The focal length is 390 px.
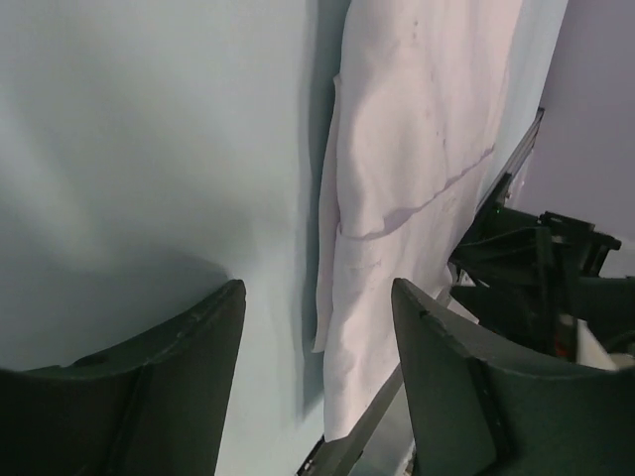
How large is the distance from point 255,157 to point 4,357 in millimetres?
89

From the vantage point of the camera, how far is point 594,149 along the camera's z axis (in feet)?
2.271

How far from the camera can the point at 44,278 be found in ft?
0.300

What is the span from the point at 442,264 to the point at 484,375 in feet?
0.815

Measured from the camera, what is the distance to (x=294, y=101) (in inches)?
5.56

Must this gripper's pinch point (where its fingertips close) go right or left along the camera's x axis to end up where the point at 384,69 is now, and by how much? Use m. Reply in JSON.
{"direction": "right", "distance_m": 0.025}

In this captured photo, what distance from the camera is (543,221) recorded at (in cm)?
50.3

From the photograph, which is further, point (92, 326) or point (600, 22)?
point (600, 22)

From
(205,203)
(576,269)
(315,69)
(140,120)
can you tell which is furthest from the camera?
(576,269)

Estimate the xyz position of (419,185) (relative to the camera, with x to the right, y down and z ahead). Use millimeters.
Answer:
(48, -27, 191)

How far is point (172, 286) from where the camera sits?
123 mm

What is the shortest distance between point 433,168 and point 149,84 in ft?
0.462

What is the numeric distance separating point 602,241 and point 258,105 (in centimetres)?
48.7

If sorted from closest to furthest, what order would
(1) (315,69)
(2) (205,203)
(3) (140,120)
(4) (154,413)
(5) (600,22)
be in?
1. (4) (154,413)
2. (3) (140,120)
3. (2) (205,203)
4. (1) (315,69)
5. (5) (600,22)

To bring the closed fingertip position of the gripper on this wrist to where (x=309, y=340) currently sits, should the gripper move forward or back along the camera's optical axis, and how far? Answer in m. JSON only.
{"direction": "forward", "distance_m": 0.073}

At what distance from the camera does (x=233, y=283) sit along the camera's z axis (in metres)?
0.137

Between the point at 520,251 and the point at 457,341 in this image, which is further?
the point at 520,251

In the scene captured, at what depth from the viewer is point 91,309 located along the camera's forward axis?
0.104m

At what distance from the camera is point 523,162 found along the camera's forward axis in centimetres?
70.5

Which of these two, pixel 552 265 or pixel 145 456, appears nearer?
pixel 145 456

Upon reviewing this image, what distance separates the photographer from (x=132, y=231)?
0.106 metres

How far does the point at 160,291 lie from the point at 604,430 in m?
0.113

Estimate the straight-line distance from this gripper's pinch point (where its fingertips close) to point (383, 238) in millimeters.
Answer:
44

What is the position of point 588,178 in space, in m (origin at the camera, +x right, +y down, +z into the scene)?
(0.505, -0.119, 0.723)

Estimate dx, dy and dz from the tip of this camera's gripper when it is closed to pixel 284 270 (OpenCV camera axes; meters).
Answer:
(-0.015, -0.005, 0.026)

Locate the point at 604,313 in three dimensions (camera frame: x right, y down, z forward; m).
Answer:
(0.199, 0.051, 0.269)

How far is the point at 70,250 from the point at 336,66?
0.115 meters
